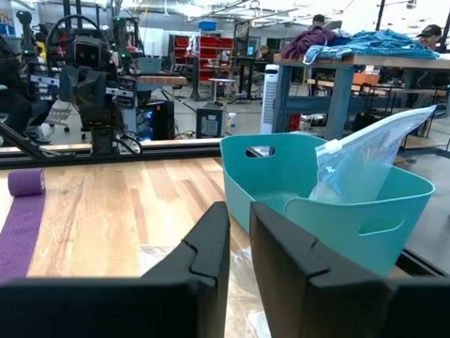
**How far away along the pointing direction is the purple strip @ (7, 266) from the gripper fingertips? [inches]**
approx. 8 in

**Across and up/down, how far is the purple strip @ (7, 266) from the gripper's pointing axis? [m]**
left: 0.25 m and down: 0.18 m

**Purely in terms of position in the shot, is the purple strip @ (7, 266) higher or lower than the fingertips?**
lower

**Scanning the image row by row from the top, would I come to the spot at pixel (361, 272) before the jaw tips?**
no

